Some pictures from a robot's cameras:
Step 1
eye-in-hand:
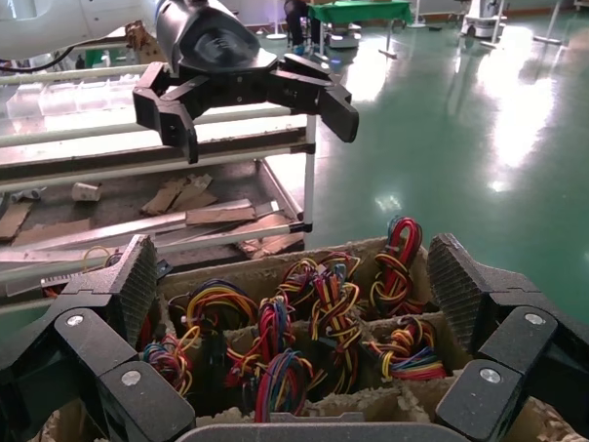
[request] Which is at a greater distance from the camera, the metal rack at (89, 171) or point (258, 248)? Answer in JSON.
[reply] {"result": "point (258, 248)"}
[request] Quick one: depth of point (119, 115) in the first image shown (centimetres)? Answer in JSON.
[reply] {"result_cm": 132}
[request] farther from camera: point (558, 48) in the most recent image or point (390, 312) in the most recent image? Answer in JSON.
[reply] {"result": "point (558, 48) in the most recent image"}
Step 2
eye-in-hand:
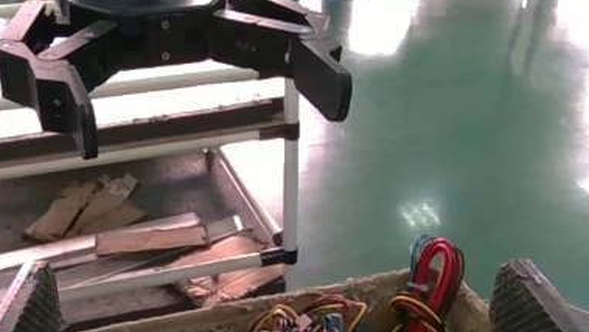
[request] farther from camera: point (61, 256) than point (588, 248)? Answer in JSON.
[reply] {"result": false}
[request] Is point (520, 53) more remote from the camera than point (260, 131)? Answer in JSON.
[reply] {"result": true}
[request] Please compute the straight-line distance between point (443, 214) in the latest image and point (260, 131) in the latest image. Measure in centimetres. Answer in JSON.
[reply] {"result_cm": 132}
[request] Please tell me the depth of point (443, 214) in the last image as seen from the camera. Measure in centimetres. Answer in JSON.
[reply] {"result_cm": 235}
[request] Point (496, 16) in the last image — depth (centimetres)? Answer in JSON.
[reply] {"result_cm": 423}
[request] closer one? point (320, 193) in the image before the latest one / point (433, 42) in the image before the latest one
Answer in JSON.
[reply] {"result": "point (320, 193) in the image before the latest one"}
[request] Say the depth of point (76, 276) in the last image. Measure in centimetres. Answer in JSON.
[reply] {"result_cm": 134}
